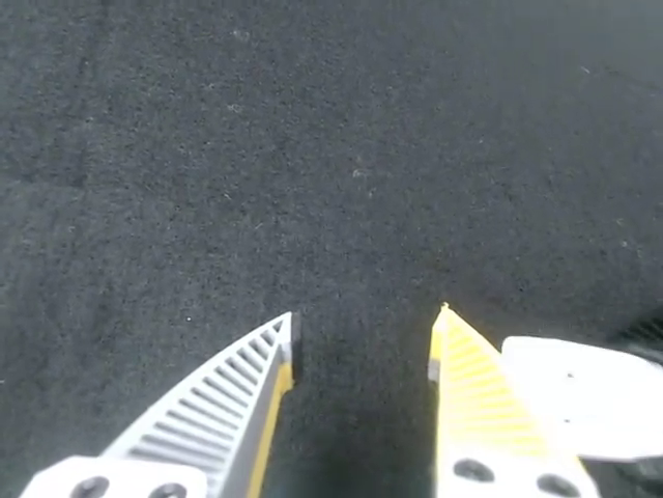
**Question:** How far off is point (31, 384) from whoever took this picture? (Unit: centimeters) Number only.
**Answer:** 15.2

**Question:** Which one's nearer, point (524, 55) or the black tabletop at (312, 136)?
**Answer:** black tabletop at (312, 136)

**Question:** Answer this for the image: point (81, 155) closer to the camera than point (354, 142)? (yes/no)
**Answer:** Yes

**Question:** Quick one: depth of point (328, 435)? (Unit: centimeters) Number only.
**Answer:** 16.5

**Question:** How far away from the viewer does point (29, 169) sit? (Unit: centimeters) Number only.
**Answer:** 18.4

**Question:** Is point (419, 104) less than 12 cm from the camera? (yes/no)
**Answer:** No

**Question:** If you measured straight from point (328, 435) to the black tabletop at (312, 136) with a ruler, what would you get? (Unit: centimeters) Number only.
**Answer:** 13.1

